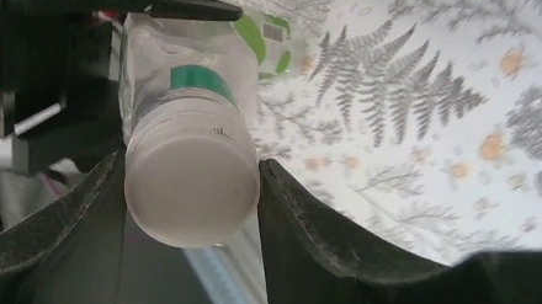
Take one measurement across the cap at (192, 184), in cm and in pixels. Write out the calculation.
True size ≈ 4.5 cm
Opposite edges: (192, 97), (192, 246)
Size in pixels = 246 − 97 = 149 px
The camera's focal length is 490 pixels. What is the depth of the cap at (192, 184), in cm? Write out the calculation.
Depth = focal length × true size ÷ size in pixels = 490 × 4.5 ÷ 149 = 14.8 cm
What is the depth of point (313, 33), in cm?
46.6
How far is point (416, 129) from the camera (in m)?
0.368
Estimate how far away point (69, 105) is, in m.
0.263
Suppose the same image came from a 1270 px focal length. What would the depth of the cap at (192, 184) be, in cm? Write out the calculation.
Depth = focal length × true size ÷ size in pixels = 1270 × 4.5 ÷ 149 = 38.4 cm
